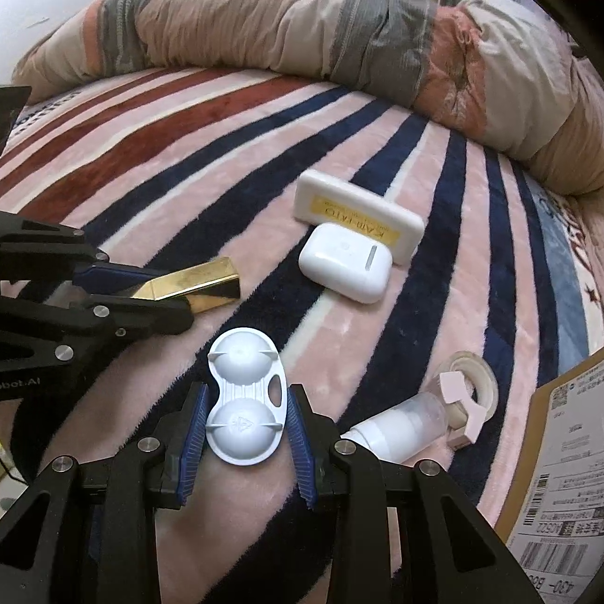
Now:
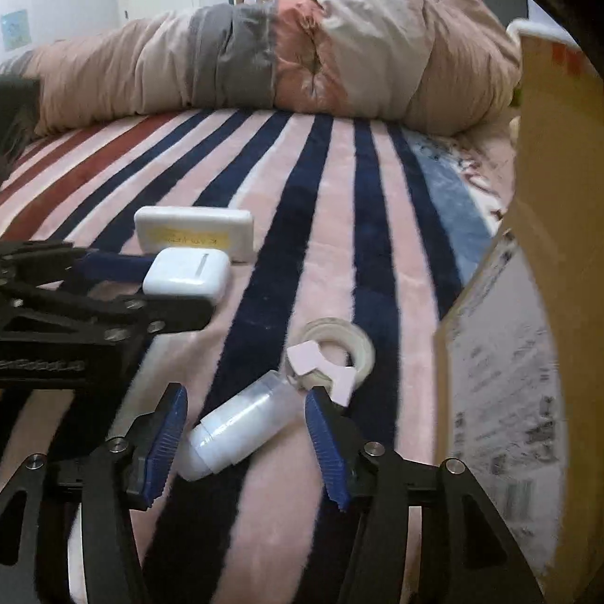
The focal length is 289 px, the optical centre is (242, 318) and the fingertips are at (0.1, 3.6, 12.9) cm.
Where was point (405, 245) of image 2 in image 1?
[525, 299]
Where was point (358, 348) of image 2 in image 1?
[487, 390]
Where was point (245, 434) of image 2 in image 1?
[396, 451]
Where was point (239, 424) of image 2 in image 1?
[396, 438]
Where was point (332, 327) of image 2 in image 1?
[473, 362]
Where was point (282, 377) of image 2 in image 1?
[436, 401]
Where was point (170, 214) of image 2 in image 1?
[342, 188]
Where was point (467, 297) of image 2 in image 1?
[580, 376]
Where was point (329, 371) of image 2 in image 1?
[468, 406]
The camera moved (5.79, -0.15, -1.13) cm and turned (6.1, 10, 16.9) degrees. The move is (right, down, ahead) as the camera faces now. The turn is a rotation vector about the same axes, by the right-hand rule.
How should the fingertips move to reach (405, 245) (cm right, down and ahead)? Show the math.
Match in image 1: (525, 299)
Lens distortion: too large to triangulate
Depth ≈ 19.8 cm
Right of the camera ≈ 12.9 cm
Down from the camera ≈ -5.8 cm
Offset = (right, down, depth) - fingertips = (12.9, -5.8, 19.8) - (0.1, 3.6, 12.9) = (12.8, -9.4, 6.9) cm
Would closing now pinch that exact spot? no
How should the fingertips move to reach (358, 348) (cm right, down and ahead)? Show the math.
Match in image 1: (487, 390)
Lens distortion: too large to triangulate
Depth ≈ 14.0 cm
Right of the camera ≈ 6.0 cm
Down from the camera ≈ 1.6 cm
Offset = (right, down, depth) - fingertips = (6.0, 1.6, 14.0) - (0.1, 3.6, 12.9) = (5.9, -2.0, 1.1) cm
Would closing now pinch that exact spot? no
